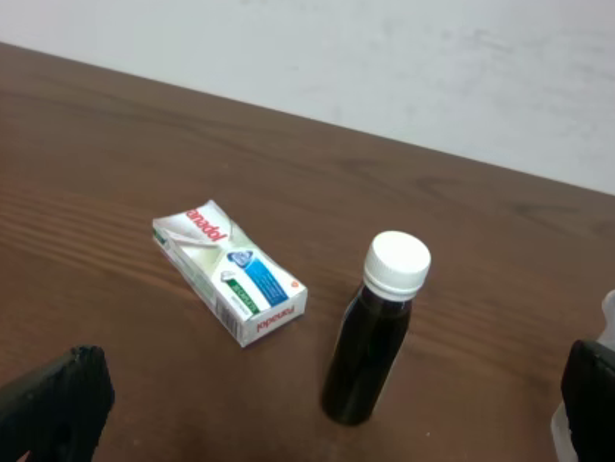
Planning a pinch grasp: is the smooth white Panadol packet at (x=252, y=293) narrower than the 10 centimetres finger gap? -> yes
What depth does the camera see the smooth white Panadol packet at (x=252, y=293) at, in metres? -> 0.295
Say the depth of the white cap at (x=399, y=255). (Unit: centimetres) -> 22.2
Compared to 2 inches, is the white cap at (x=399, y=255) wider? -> no
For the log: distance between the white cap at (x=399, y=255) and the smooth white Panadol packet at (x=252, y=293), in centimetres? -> 11.2
